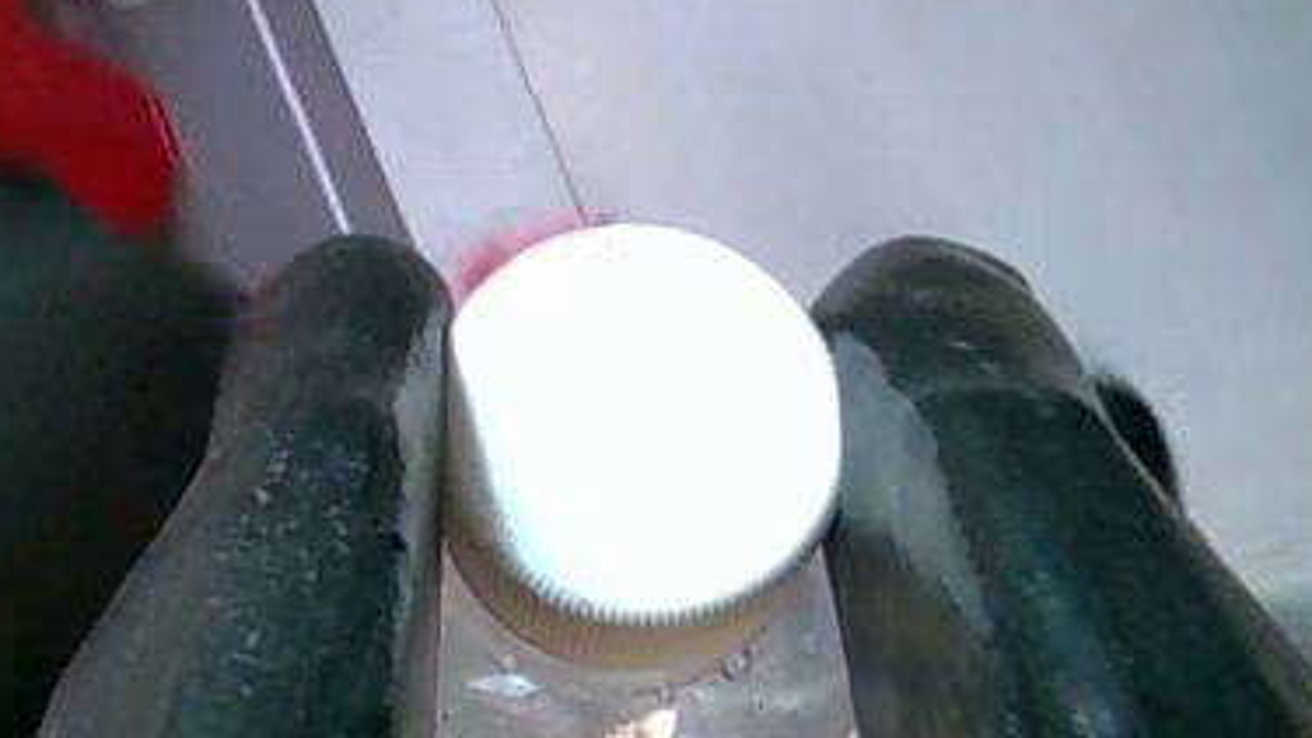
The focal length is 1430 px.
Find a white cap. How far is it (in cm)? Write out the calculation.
Location: (645, 438)
Edge pixels: (643, 229), (643, 666)
Size in pixels = 666 - 229 = 437 px
Real size: about 2.9 cm
Distance = focal length * real size / size in pixels = 1430 * 2.9 / 437 = 9.5 cm
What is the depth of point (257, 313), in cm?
9.1
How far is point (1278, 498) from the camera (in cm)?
60.4
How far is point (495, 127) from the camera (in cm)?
69.9
